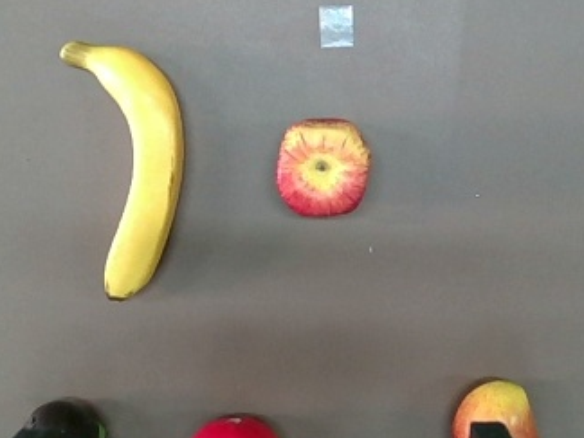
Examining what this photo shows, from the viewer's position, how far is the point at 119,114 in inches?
20.53

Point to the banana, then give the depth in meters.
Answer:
(146, 170), 0.490 meters

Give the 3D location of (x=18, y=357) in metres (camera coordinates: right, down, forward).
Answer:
(-0.212, 0.107, 0.555)

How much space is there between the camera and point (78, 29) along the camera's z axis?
513 mm

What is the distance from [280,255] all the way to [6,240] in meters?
0.210

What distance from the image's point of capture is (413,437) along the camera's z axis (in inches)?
21.66

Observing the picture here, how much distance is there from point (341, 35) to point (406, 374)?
0.261m

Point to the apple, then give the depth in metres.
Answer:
(323, 170), 0.459 metres

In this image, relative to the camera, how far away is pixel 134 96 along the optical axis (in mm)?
487

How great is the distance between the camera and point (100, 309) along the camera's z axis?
546 millimetres

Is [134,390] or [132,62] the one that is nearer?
[132,62]

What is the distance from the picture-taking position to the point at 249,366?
1.795ft

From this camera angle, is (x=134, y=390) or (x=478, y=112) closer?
(x=478, y=112)

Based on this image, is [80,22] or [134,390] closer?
[80,22]

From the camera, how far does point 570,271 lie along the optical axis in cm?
52.4

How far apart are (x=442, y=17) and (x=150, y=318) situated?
31.5 cm

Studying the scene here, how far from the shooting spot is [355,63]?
0.507 m

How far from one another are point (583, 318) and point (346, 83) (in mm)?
252

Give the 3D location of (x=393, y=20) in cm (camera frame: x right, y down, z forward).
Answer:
(7.4, -14.5, 50.1)
